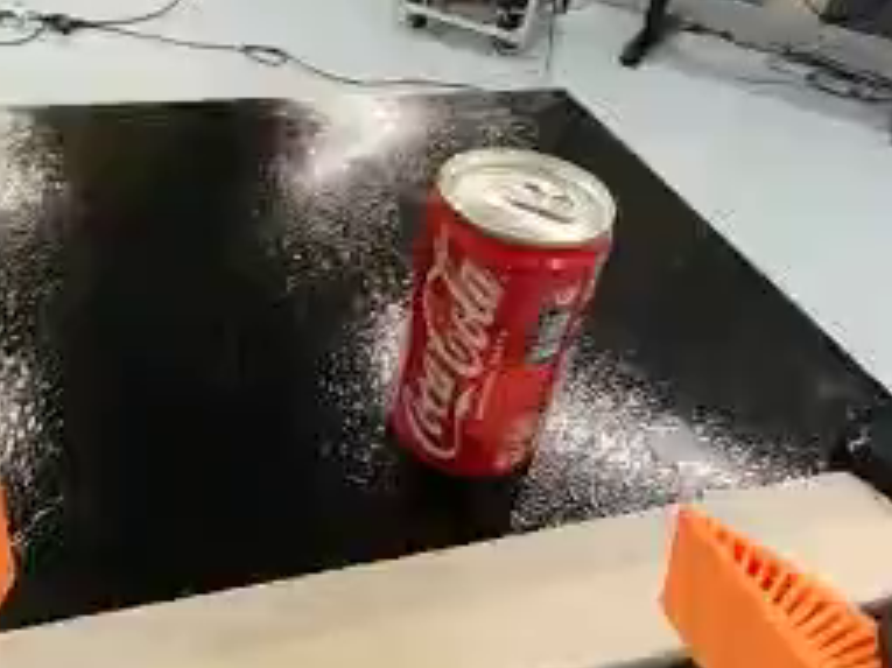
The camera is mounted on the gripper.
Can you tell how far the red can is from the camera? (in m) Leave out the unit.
0.253
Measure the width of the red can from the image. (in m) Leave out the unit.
0.052
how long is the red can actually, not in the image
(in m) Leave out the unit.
0.114
